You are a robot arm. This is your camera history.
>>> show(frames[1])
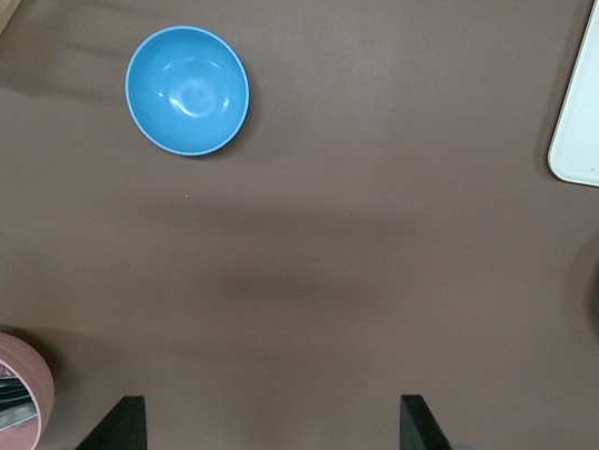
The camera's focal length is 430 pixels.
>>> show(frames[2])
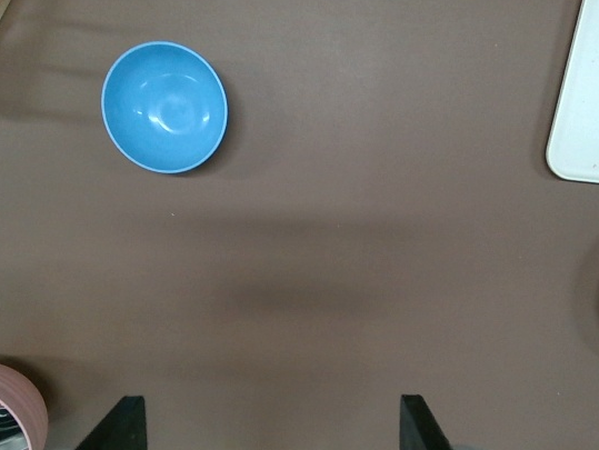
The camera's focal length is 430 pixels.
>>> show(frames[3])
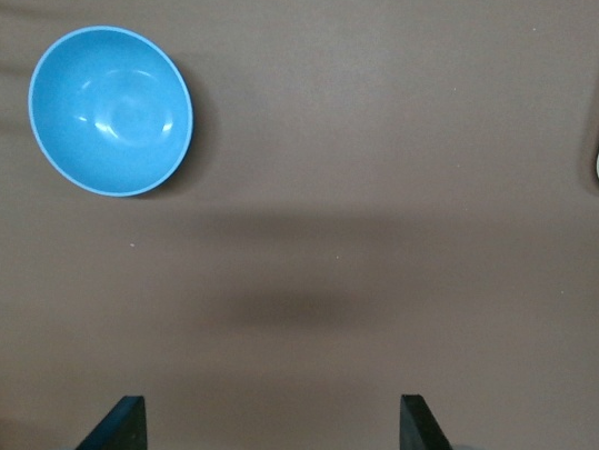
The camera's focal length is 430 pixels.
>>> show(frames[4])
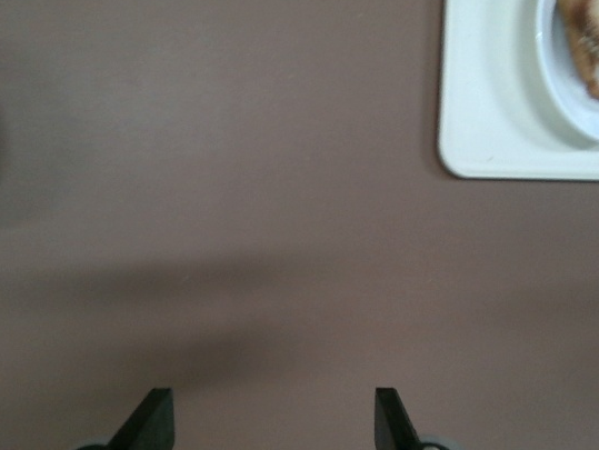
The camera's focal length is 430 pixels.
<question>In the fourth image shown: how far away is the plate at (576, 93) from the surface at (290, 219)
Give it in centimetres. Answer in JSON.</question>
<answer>{"result_cm": 30.3}</answer>
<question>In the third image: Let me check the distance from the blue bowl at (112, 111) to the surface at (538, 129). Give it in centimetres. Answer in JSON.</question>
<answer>{"result_cm": 39.1}</answer>
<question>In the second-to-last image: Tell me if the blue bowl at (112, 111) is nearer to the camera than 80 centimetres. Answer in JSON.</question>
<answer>{"result": true}</answer>
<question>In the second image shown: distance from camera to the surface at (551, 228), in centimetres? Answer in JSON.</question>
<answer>{"result_cm": 52.8}</answer>
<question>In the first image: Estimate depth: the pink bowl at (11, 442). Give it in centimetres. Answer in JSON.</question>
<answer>{"result_cm": 56.8}</answer>
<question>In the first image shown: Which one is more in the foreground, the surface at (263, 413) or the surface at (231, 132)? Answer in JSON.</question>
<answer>{"result": "surface at (231, 132)"}</answer>
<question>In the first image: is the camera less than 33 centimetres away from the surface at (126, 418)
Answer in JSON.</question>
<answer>{"result": true}</answer>
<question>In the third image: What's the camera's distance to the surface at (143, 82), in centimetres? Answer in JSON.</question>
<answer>{"result_cm": 38.3}</answer>
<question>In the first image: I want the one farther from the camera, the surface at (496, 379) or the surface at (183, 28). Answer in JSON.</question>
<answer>{"result": "surface at (496, 379)"}</answer>
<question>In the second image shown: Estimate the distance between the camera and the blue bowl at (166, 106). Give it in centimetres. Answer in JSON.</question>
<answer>{"result_cm": 49.5}</answer>
